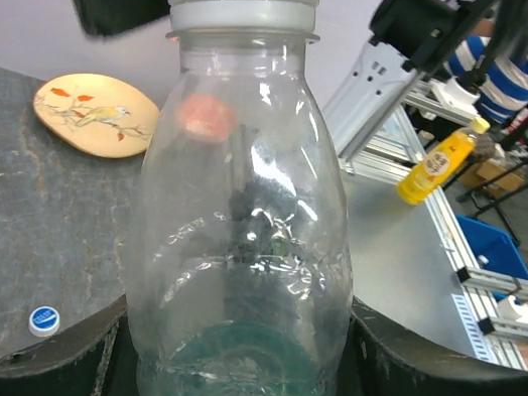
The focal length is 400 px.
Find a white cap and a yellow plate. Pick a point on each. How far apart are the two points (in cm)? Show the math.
White cap: at (276, 9), depth ≈ 7.4 cm
Yellow plate: at (102, 115), depth ≈ 66.4 cm
Difference in the image plane ≈ 29.0 cm
Depth difference = 66.4 − 7.4 = 59.0 cm
Total distance = √(difference in the image plane² + depth difference²) = √(29.0² + 59.0²) = 65.7 cm
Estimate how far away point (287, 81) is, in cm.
8.3
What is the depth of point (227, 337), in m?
0.079
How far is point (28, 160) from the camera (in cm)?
56.2
